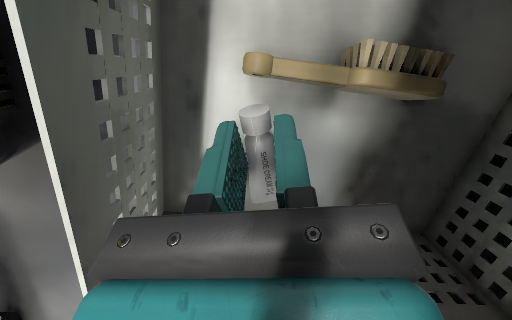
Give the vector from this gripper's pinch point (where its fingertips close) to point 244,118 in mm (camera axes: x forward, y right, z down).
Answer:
(-17, -8, -11)

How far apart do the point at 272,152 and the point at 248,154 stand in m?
0.01

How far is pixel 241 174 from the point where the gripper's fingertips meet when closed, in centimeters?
2.4

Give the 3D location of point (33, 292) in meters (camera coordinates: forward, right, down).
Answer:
(0.440, -0.469, 0.279)

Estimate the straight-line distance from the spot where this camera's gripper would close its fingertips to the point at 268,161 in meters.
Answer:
0.01

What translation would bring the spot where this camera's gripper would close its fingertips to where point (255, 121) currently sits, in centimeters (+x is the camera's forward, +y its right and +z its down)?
(-1.8, -0.2, -1.0)

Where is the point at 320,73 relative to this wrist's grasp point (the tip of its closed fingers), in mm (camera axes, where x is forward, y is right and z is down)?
(8, 41, -46)

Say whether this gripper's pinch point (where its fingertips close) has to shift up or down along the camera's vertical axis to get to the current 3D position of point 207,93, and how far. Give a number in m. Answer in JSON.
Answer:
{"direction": "up", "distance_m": 0.042}

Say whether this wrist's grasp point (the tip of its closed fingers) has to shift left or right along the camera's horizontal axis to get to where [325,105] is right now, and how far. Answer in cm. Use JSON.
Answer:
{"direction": "right", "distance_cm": 5.7}

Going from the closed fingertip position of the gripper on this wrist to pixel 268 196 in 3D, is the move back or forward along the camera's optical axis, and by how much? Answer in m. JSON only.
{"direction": "forward", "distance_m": 0.028}

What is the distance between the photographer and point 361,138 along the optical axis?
0.632 ft

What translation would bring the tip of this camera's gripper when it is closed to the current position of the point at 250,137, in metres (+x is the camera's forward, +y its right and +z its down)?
(-0.006, -0.005, -0.002)

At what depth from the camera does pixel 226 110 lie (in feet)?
0.57

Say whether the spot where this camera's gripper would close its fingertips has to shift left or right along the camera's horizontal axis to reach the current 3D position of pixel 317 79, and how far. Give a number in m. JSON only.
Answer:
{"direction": "right", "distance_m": 0.039}

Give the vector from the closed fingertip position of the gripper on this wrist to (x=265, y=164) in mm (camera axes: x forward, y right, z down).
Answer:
(0, 4, 14)

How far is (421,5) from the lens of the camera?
0.15 metres

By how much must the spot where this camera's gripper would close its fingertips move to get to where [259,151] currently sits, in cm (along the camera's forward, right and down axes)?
(-0.6, 0.0, 0.6)

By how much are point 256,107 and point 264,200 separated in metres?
0.07

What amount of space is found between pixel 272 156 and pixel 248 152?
0.050 ft

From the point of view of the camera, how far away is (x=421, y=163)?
208 mm
